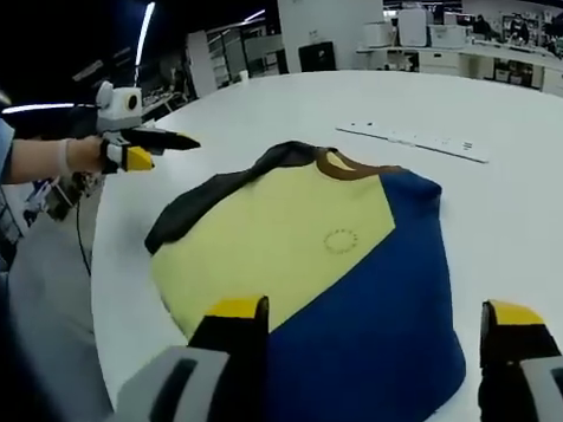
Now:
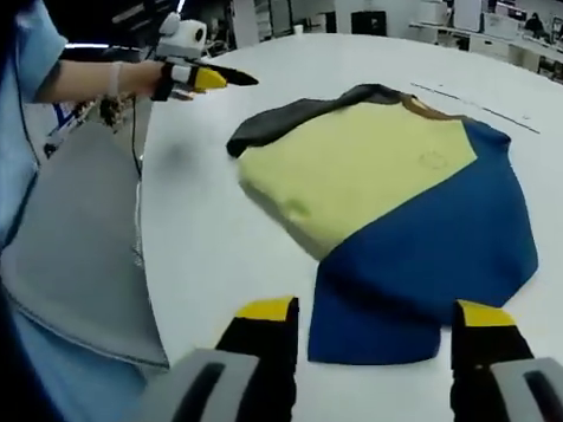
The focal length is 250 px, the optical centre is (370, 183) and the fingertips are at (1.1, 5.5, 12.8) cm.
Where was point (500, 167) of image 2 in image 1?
[427, 232]
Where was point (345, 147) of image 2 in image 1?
[247, 237]
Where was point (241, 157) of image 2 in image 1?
[154, 258]
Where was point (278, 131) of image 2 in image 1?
[188, 222]
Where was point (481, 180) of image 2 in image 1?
[400, 257]
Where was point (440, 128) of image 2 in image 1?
[354, 190]
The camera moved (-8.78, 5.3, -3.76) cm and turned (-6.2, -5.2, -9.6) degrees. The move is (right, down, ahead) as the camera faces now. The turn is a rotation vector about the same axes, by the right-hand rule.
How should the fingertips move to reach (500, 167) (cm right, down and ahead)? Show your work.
Match in image 1: (427, 232)
Lens distortion: too large to triangulate
Estimated depth ~ 26.8 cm
Right of the camera ~ 15.4 cm
Down from the camera ~ -1.9 cm
From the fingertips = (right, down, depth) - fingertips = (15.4, -1.9, 26.8) - (1.1, 5.5, 12.8) = (14.3, -7.4, 14.0) cm
Between the fingers? no
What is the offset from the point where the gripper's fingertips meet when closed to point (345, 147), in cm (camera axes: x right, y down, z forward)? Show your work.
Match in image 1: (247, 237)
Lens distortion: too large to triangulate
Estimated depth ~ 29.7 cm
Right of the camera = (x - centre x) * depth / focal length = (345 - 370) * 29.7 / 250 = -3.0 cm
Down from the camera = (y - centre y) * depth / focal length = (147 - 183) * 29.7 / 250 = -4.3 cm
From the fingertips = (right, down, depth) - fingertips = (-3.0, -4.3, 29.7) - (1.1, 5.5, 12.8) = (-4.1, -9.8, 16.9) cm
Between the fingers? no
